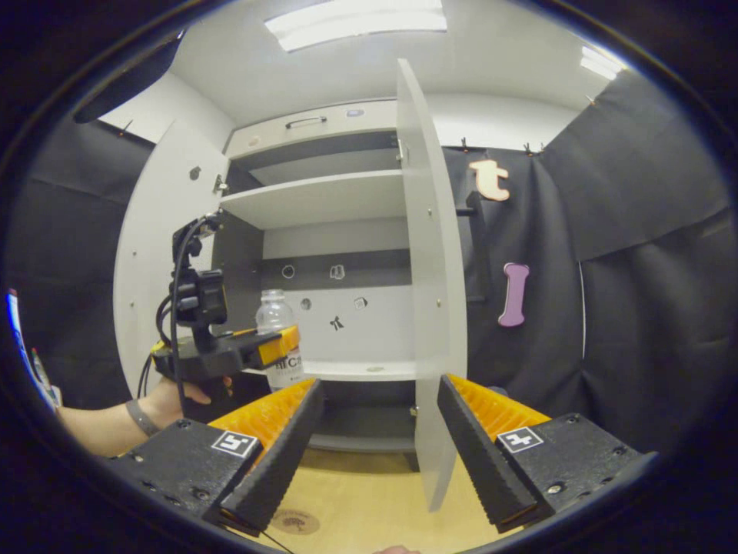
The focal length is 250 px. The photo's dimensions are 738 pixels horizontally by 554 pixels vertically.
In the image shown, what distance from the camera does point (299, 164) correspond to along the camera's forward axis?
2.059 feet

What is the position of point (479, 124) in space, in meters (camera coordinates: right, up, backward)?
(0.656, 1.049, -1.104)

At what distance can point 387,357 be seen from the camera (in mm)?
730

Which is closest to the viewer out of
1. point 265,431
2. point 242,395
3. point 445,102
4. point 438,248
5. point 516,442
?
point 516,442

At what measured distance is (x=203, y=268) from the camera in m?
0.488

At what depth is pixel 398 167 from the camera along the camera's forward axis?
0.657m

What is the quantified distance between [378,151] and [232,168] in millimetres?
412

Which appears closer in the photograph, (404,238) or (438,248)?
(438,248)

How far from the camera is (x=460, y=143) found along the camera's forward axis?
1082mm

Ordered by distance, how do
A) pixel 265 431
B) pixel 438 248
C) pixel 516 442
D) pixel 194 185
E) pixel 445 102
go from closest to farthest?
pixel 516 442 → pixel 265 431 → pixel 438 248 → pixel 194 185 → pixel 445 102

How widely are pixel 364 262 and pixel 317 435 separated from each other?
60.1 centimetres

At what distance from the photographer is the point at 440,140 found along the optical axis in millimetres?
1107

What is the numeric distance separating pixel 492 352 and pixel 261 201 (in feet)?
3.402

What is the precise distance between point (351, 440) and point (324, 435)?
0.080 meters

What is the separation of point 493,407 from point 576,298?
3.658 feet

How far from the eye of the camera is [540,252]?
2.892 feet

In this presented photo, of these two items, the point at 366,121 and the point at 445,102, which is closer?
the point at 366,121

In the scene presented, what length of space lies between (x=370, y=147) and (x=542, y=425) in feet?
2.216

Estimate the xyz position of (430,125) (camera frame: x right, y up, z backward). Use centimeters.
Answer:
(6.5, 18.5, -21.3)

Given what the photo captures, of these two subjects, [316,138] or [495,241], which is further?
[495,241]

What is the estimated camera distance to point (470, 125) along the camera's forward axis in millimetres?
1112

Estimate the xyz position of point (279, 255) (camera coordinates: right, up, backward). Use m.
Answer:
(-0.307, 0.083, -0.802)

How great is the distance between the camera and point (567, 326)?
2.677 ft
